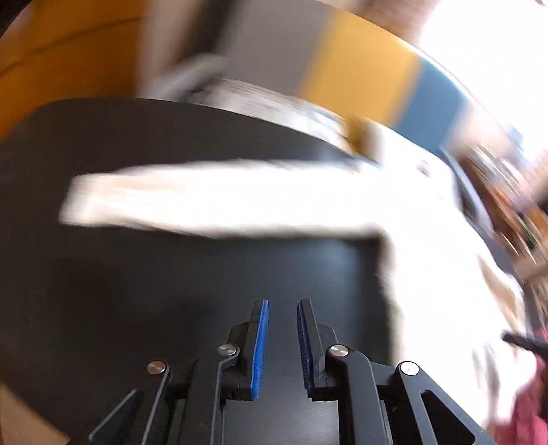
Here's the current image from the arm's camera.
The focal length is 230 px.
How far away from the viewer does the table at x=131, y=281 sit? That's 19.3 cm.
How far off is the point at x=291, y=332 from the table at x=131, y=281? Around 16.5 cm.
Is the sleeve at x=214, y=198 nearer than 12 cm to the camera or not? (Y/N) N.
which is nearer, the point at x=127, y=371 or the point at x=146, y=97 The closer one is the point at x=127, y=371.
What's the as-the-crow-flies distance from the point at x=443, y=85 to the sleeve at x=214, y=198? approx 115.1 cm
